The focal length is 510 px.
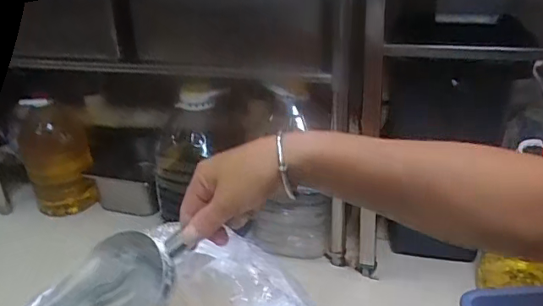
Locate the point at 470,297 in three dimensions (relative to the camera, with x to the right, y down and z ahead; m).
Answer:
(0.405, 0.293, 1.029)

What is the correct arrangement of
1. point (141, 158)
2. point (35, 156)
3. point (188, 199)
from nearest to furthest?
point (188, 199)
point (35, 156)
point (141, 158)

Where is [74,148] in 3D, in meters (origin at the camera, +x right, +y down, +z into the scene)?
(-0.614, -0.014, 1.574)

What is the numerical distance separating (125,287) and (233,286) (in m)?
0.14

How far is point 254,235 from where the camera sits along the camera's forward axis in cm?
136.7

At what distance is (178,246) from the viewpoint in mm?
425

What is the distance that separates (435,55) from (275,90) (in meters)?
0.44

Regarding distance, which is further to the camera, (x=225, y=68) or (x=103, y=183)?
(x=103, y=183)

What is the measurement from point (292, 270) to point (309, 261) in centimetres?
5.0

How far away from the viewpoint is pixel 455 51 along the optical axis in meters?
1.00

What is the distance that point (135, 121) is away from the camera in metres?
1.60

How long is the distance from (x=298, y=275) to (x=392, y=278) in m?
0.25

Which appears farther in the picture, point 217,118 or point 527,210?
point 217,118

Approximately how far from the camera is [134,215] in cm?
151.2

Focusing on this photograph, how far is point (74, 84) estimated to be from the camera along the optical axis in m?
1.57

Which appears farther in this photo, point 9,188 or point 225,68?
point 9,188

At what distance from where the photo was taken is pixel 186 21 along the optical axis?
120.8 cm

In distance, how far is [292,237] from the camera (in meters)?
1.34

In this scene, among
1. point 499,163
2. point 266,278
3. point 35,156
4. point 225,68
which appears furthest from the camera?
point 35,156

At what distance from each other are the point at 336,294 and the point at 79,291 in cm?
95.1

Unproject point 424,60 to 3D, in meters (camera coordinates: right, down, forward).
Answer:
(0.308, -0.187, 1.022)

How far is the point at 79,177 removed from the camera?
160.9cm

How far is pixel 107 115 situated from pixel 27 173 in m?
0.29
